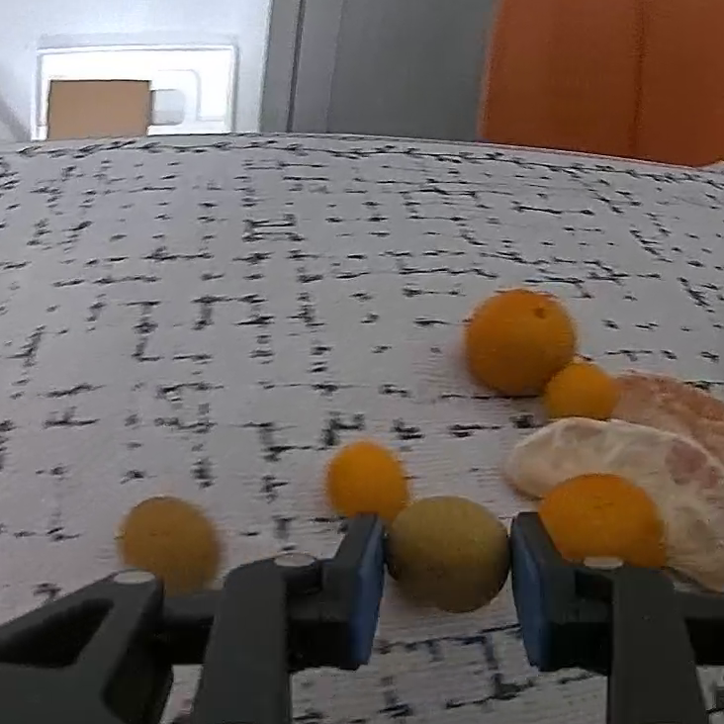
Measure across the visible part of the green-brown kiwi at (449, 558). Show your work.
Actual size ≈ 2.4 cm
Edge pixels: (449, 497), (449, 612)
Size in pixels = 612 − 497 = 115 px
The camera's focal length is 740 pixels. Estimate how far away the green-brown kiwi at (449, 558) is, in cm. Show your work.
Depth = focal length × actual size ÷ size in pixels = 740 × 2.4 ÷ 115 = 15.4 cm
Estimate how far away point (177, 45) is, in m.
1.457
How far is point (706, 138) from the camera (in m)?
0.860
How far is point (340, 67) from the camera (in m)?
1.584
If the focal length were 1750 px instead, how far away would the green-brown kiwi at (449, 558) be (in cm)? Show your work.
Depth = focal length × actual size ÷ size in pixels = 1750 × 2.4 ÷ 115 = 36.5 cm
